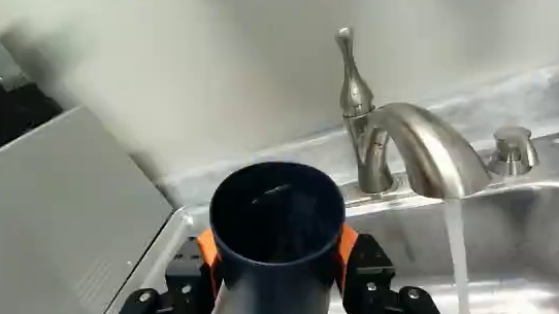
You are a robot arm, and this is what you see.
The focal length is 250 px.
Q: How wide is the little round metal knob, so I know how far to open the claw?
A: Roughly 6 centimetres
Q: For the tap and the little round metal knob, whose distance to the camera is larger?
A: The little round metal knob
